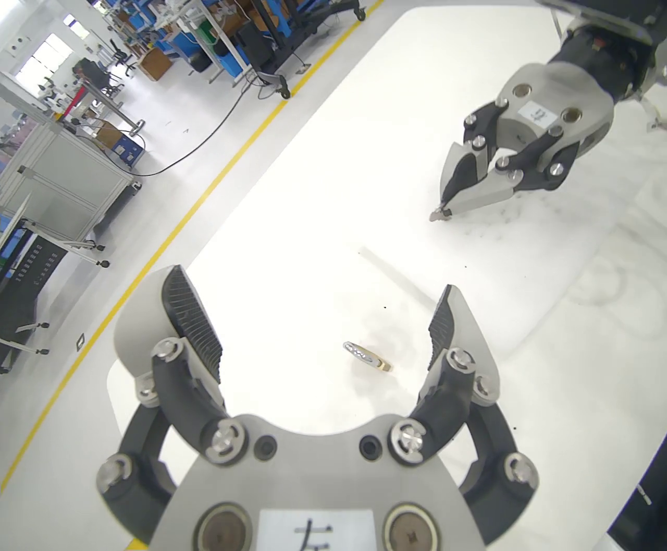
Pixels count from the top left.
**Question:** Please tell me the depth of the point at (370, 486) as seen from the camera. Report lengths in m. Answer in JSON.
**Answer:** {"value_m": 0.05}

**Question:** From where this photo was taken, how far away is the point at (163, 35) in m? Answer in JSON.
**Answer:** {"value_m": 3.95}

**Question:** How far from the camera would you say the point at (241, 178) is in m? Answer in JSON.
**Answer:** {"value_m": 1.80}

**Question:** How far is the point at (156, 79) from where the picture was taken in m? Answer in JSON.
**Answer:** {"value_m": 4.40}

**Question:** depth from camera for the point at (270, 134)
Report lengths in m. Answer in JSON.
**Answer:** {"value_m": 1.86}

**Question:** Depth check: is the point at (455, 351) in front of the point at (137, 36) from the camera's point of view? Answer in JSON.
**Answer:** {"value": true}

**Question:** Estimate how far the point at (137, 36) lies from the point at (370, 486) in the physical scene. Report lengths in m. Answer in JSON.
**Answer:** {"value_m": 7.39}

